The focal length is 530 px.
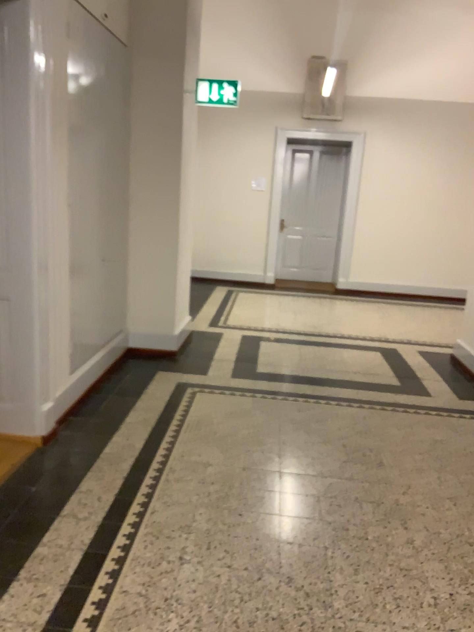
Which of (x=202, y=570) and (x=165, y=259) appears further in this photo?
(x=165, y=259)

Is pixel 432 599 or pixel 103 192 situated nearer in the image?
pixel 432 599

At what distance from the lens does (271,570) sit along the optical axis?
2137mm

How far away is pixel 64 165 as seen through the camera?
292 centimetres

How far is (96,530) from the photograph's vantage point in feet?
7.55

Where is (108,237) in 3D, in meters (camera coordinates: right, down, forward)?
(-0.98, -0.55, 4.06)

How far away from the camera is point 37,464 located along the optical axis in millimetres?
2795

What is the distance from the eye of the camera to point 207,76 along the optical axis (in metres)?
4.86

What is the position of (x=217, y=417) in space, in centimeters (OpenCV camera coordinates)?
(-13, 72, 354)

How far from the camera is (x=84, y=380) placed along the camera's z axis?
3559 mm

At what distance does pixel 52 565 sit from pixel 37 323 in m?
1.33

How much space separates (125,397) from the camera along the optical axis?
374 centimetres

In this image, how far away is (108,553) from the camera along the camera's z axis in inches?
85.4

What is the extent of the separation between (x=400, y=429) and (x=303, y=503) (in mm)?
1207

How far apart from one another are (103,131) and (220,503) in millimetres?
2584

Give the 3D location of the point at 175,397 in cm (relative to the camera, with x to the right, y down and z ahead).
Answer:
(-44, 64, 381)

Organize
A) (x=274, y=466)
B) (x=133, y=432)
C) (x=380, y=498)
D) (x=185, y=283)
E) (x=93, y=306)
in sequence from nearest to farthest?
1. (x=380, y=498)
2. (x=274, y=466)
3. (x=133, y=432)
4. (x=93, y=306)
5. (x=185, y=283)

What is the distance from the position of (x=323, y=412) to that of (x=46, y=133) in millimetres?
2487

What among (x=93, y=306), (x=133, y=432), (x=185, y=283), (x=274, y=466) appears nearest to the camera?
(x=274, y=466)

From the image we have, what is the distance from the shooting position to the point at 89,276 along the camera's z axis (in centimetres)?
364

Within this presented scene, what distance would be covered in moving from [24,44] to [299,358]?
3.28 meters

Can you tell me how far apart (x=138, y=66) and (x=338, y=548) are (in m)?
3.74
